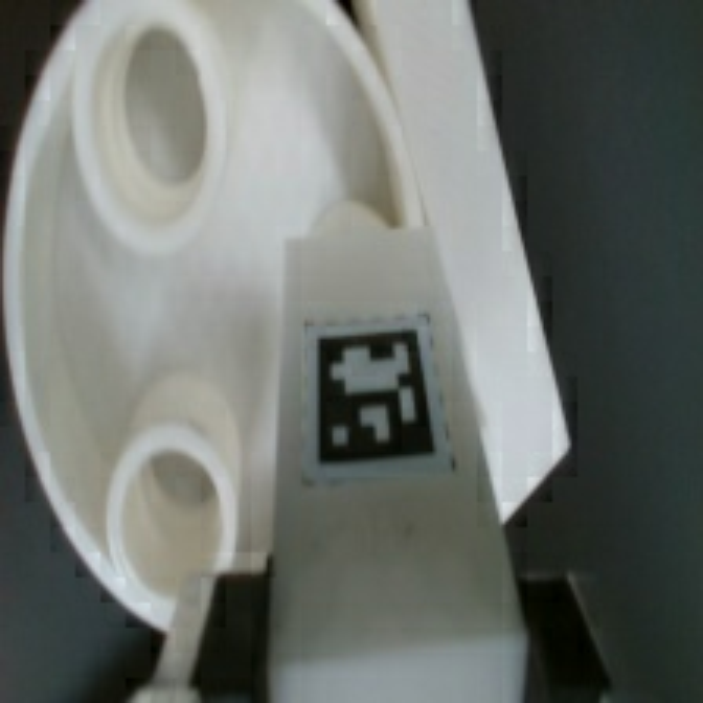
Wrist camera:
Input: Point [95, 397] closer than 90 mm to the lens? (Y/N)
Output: N
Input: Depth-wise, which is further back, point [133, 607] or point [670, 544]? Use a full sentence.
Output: As for point [133, 607] and point [670, 544], the farther away is point [670, 544].
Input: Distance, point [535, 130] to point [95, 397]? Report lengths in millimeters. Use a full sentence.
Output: From point [535, 130] to point [95, 397] it is 141 mm.
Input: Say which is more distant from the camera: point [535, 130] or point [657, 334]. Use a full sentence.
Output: Comparing point [657, 334] and point [535, 130], the more distant object is point [657, 334].
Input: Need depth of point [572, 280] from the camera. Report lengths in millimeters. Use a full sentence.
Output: Looking through the camera, point [572, 280] is about 172 mm away.
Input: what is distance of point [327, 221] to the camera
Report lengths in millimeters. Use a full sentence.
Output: Point [327, 221] is at a depth of 143 mm.
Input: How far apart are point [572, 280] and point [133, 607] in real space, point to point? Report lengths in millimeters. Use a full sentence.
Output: Point [572, 280] and point [133, 607] sit about 150 mm from each other.
